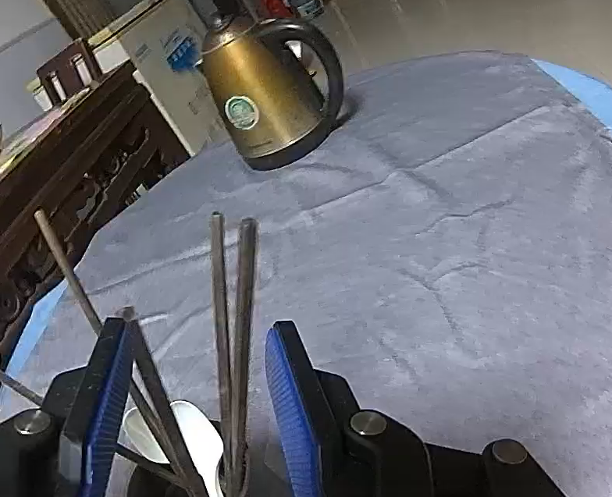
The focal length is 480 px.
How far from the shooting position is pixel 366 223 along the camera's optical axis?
52.1 cm

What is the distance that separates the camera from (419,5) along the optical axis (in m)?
2.919

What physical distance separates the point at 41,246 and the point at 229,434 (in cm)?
66.4

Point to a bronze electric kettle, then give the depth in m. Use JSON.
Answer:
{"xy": [268, 97], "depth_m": 0.656}

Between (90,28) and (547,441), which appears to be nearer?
(547,441)

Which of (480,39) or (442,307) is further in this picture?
(480,39)

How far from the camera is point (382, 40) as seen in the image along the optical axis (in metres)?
2.719

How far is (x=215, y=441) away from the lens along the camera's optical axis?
0.254 m

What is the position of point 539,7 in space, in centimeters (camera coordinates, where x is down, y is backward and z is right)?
(-120.2, -211.1, 131.8)

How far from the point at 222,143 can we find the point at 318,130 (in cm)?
26.2

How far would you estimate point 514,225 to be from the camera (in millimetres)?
414

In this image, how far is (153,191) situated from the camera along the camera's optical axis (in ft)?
2.859

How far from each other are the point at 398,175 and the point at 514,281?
222 mm

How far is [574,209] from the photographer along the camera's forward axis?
0.389m

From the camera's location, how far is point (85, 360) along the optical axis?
21.70 inches

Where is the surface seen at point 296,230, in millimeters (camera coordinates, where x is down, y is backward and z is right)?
(-21, -566, -11)

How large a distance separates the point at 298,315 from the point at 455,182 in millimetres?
218

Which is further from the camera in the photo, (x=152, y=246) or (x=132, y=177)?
(x=132, y=177)
